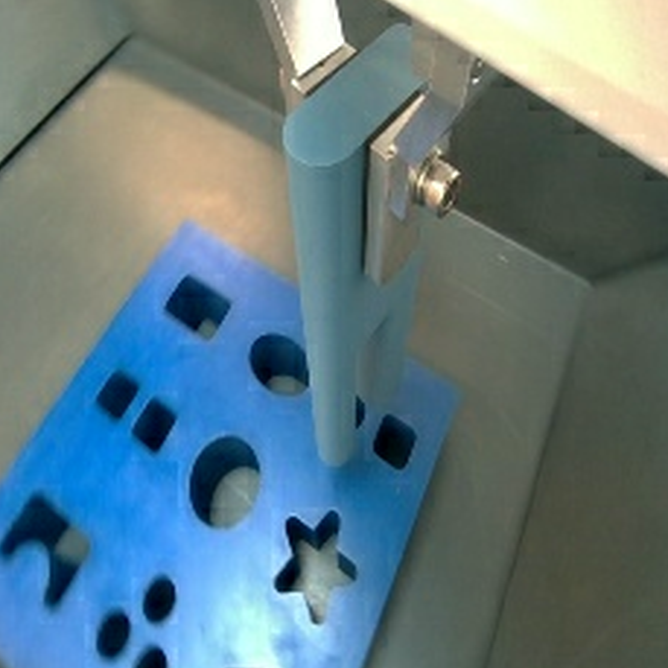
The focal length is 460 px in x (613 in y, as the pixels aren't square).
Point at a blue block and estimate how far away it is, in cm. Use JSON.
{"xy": [106, 558], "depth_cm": 26.1}
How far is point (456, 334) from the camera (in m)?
0.369
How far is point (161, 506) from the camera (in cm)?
27.1
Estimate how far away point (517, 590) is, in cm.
28.3
